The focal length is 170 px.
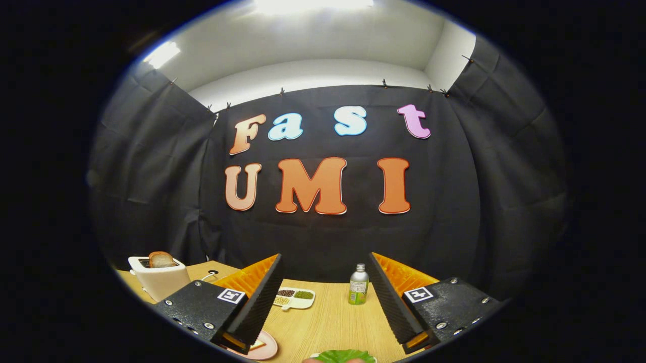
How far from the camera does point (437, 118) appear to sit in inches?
31.68

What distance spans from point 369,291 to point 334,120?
1.012 m

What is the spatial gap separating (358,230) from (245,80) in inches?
78.73

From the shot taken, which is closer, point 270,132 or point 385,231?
point 385,231

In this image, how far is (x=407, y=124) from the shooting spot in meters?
0.838

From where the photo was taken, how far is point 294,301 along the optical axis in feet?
1.391

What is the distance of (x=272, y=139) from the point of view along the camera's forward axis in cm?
96.2

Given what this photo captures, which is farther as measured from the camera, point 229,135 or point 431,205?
point 229,135

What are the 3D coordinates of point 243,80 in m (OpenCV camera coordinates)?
(-0.951, -1.383, 1.285)

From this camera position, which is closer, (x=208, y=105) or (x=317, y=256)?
(x=317, y=256)

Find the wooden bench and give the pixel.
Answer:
(328, 317)

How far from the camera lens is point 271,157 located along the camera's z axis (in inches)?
36.73

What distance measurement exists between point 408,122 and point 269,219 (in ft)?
3.389

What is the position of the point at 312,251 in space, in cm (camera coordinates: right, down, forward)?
(-8.0, 35.9, 76.4)

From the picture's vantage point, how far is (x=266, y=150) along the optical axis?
3.139 feet

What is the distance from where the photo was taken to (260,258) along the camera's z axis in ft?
2.688

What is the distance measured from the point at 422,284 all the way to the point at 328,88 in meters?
1.303

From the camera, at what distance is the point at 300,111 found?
3.224 ft
